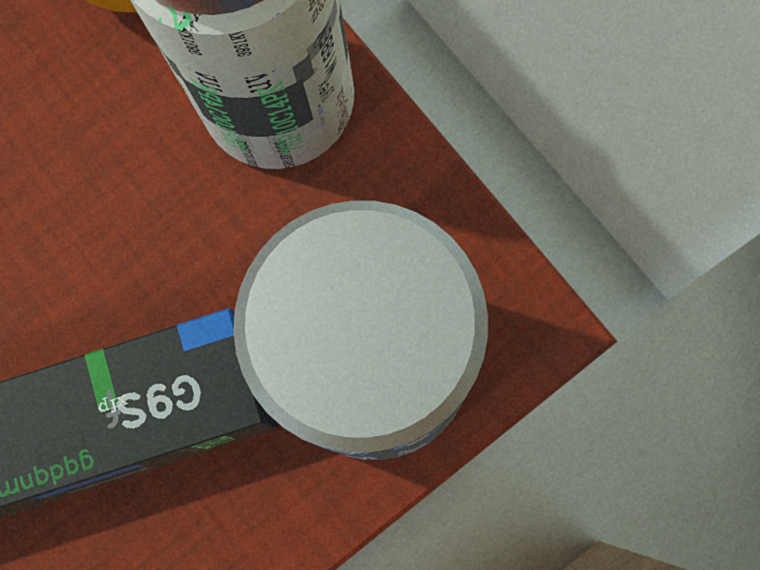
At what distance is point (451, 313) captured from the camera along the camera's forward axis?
29.0 centimetres

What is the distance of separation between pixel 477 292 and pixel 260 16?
9.9 centimetres

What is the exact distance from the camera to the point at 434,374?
11.29 inches

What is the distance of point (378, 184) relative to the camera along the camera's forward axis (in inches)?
16.23

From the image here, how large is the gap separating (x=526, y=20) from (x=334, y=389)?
662 mm

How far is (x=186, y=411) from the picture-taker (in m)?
0.36

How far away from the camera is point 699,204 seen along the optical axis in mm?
829

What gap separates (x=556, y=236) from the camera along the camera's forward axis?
1.07 m

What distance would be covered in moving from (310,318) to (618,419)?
0.80m

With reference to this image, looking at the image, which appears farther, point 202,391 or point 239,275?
point 239,275

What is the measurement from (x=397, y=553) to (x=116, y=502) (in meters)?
0.66

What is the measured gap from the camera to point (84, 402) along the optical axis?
0.36 meters

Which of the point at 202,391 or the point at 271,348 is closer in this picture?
the point at 271,348

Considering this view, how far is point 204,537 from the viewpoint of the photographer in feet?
1.27

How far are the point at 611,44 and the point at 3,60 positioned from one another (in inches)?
19.19

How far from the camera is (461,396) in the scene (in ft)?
0.94

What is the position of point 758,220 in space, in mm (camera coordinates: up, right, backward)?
(48, 283, -758)

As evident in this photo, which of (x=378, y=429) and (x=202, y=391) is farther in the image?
(x=202, y=391)

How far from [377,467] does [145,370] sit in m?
0.10

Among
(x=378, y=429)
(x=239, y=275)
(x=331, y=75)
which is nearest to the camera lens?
(x=378, y=429)

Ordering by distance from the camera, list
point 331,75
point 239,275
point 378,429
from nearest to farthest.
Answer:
point 378,429, point 331,75, point 239,275

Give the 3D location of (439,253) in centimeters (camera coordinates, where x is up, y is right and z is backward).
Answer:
(0.9, 1.7, -29.3)

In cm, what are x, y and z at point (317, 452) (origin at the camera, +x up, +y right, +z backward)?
(-6.5, -2.4, -39.3)
